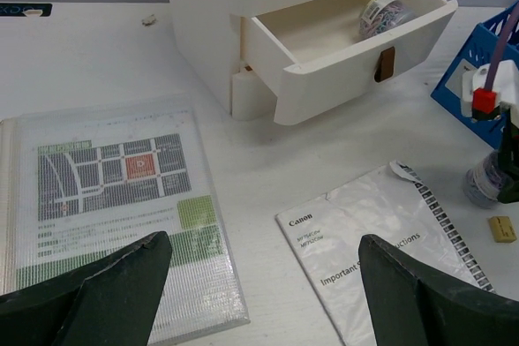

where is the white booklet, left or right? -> right
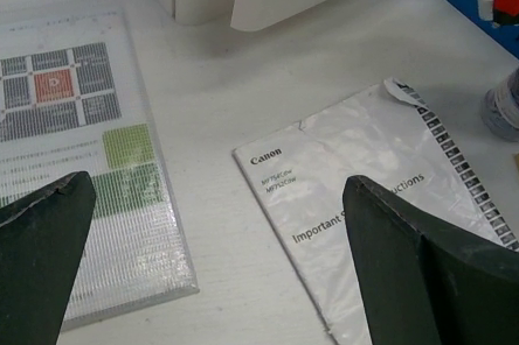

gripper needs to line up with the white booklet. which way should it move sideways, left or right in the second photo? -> right
